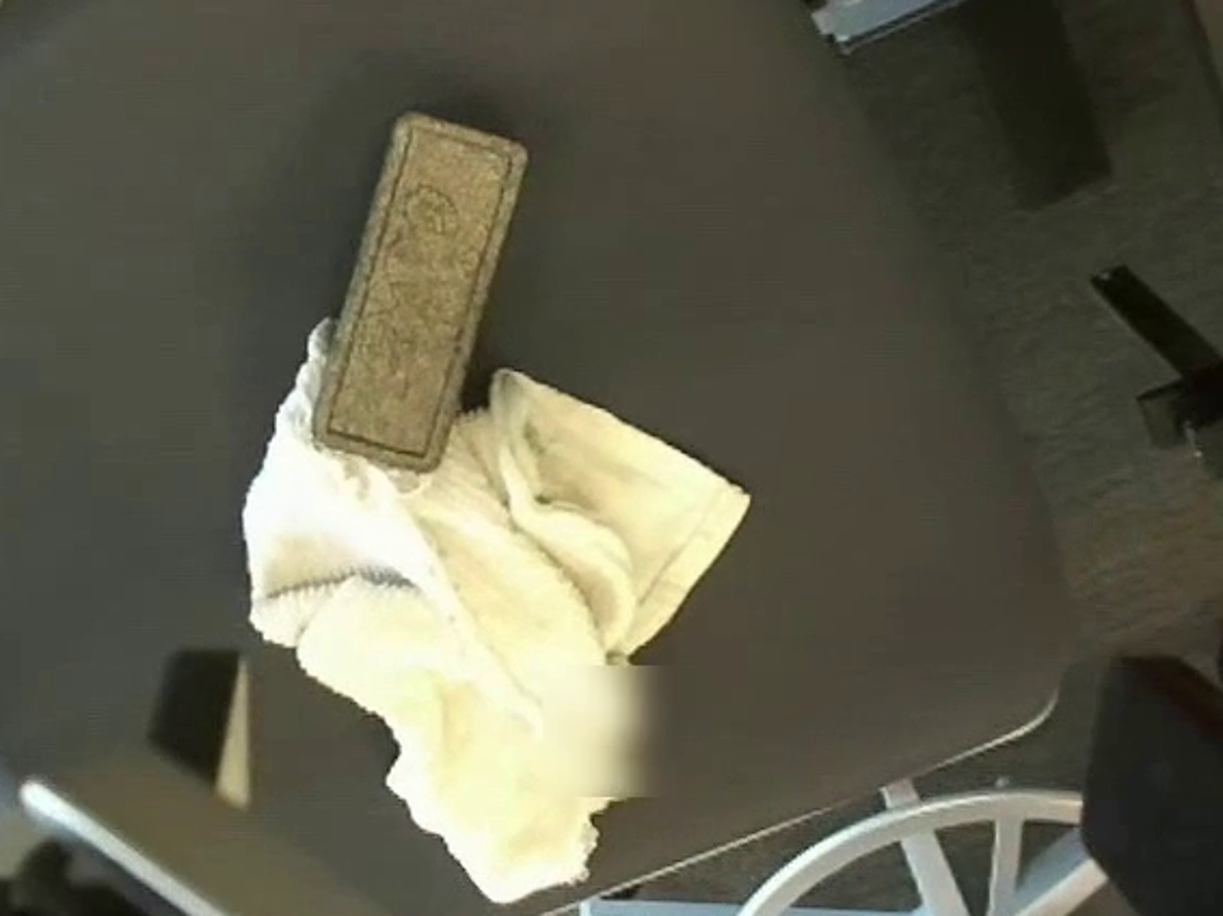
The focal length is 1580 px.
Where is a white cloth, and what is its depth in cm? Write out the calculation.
Position in the image: (467, 584)
Opposite edges: (245, 527), (631, 688)
Span in pixels = √((631 − 245)² + (688 − 527)²) = 418 px
Actual span ≈ 16.4 cm
Depth = focal length × actual span ÷ span in pixels = 1580 × 16.4 ÷ 418 = 62.0 cm
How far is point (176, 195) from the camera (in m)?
0.620
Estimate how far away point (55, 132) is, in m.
0.616
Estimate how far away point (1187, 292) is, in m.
1.346
